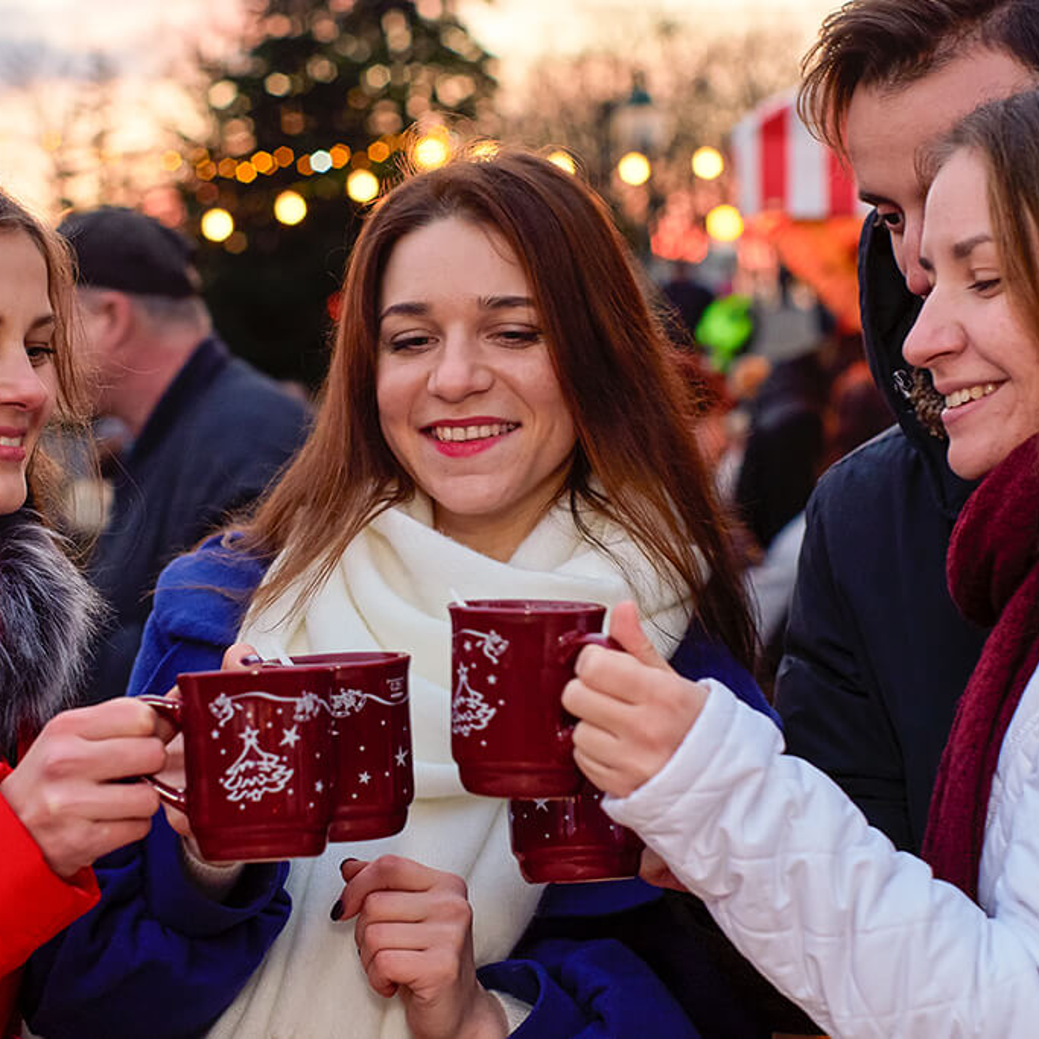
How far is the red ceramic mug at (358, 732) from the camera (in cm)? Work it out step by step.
Edges: (349, 651), (360, 842)
True size ≈ 21.3 cm
Size in pixels = √((360 - 349)² + (842 - 651)²) = 191 px
Focal length ≈ 1710 px
Distance = focal length × true size / size in pixels = 1710 × 21.3 / 191 = 190.7 cm
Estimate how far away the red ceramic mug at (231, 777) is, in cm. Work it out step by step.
Edges: (241, 669), (241, 863)
True size ≈ 20.7 cm
Size in pixels = 863 - 669 = 194 px
Distance = focal length × true size / size in pixels = 1710 × 20.7 / 194 = 182.5 cm
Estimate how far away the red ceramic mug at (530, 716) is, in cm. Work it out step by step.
Edges: (526, 598), (526, 800)
True size ≈ 21.4 cm
Size in pixels = 800 - 598 = 202 px
Distance = focal length × true size / size in pixels = 1710 × 21.4 / 202 = 181.2 cm
